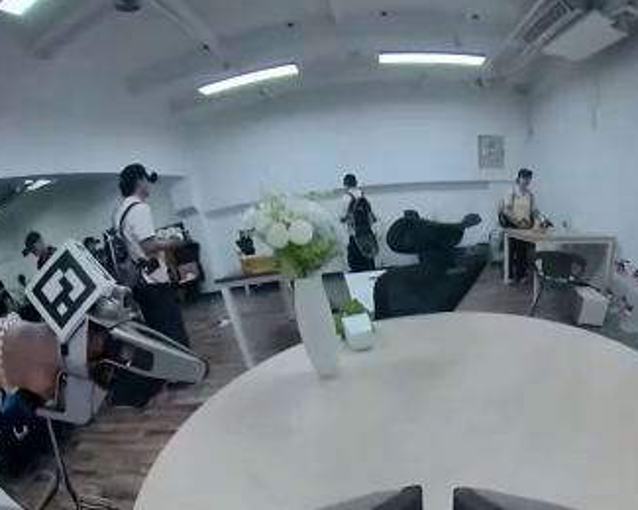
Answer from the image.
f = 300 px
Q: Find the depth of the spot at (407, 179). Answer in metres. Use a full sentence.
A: The estimated depth of the spot at (407, 179) from the camera is 5.14 metres.
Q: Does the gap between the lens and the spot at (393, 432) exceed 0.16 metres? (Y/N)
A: Y
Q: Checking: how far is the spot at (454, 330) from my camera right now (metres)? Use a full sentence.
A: The z-distance from the camera to the spot at (454, 330) is 0.70 metres.
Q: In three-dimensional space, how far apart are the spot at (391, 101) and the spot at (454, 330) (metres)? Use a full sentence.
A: Taking depth into account, the spot at (391, 101) and the spot at (454, 330) are 5.17 metres apart.
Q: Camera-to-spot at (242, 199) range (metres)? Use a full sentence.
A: In this image, the depth of the spot at (242, 199) is roughly 5.85 metres.
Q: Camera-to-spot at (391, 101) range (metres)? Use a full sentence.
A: The range from the camera to the spot at (391, 101) is 4.98 metres.
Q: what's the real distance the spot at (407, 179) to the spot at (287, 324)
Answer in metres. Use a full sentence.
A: The actual distance between the spot at (407, 179) and the spot at (287, 324) is close to 3.21 metres.
